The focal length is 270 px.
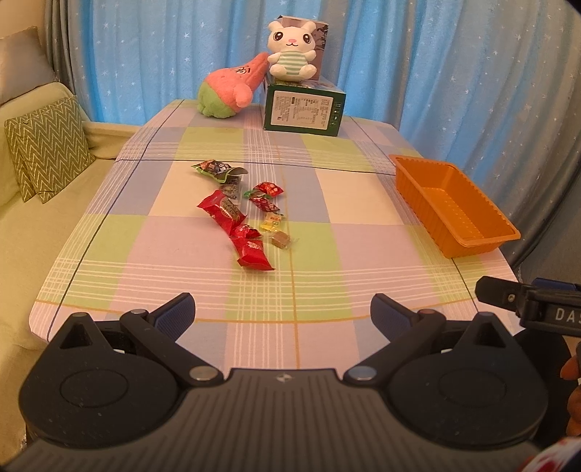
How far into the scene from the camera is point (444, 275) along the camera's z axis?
382 mm

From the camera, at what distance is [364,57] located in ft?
2.755

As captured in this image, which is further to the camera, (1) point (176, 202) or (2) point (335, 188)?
(2) point (335, 188)

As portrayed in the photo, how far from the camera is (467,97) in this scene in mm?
765

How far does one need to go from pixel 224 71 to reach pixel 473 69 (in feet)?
2.896

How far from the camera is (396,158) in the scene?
0.529 meters

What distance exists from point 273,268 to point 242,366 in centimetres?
12.9

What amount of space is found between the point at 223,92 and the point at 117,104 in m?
0.875

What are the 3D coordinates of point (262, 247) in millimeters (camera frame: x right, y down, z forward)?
(-29, 24, 373)

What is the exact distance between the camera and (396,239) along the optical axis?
0.432 metres

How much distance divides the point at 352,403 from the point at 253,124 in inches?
28.72

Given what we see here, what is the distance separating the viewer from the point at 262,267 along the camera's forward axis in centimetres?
33.3

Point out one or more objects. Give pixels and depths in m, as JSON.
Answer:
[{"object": "pastel checked cloth", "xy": [163, 269], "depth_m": 0.326}]

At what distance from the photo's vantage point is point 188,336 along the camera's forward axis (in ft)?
0.877

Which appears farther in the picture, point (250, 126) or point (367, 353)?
point (250, 126)

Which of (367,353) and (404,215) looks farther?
(404,215)

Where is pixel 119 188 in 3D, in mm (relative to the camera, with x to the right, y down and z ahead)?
(-301, -76, 432)

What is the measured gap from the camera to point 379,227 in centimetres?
44.9
